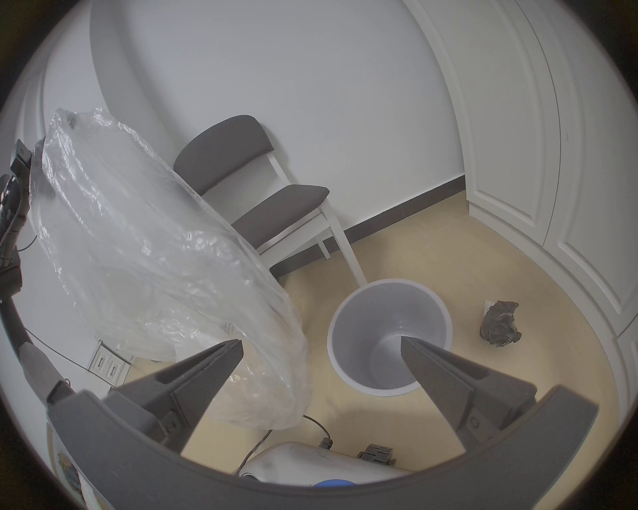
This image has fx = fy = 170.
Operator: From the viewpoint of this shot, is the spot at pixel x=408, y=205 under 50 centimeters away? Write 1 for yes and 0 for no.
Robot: 0
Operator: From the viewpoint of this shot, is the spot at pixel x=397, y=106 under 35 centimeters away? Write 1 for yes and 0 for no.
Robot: 0
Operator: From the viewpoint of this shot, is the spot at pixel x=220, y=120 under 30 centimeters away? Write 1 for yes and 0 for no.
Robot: 0
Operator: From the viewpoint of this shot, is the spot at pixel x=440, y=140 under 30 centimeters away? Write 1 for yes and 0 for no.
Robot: 0
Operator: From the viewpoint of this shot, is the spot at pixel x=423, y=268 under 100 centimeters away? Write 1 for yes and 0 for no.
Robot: 1
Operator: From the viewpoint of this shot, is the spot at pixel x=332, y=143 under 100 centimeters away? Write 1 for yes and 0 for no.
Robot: 1
